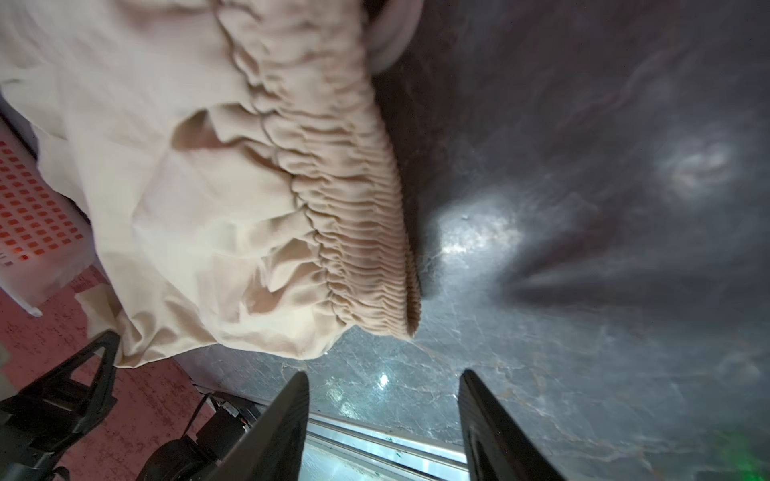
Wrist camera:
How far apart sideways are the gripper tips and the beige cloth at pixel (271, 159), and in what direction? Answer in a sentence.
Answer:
Relative to the jaws, the side-to-side position of the beige cloth is 0.035 metres left.
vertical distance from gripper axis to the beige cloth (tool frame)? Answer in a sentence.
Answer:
Aligning the fingers with the beige cloth, as seen in the wrist camera, takes a vertical move of 0.068 metres up.
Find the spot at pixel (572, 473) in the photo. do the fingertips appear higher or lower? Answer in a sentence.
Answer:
In the photo, the fingertips appear higher than the spot at pixel (572, 473).
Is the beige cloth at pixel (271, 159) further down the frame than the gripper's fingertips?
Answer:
No.
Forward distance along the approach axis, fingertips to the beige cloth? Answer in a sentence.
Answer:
Looking down the gripper's axis, the fingertips are behind the beige cloth by 0.031 metres.
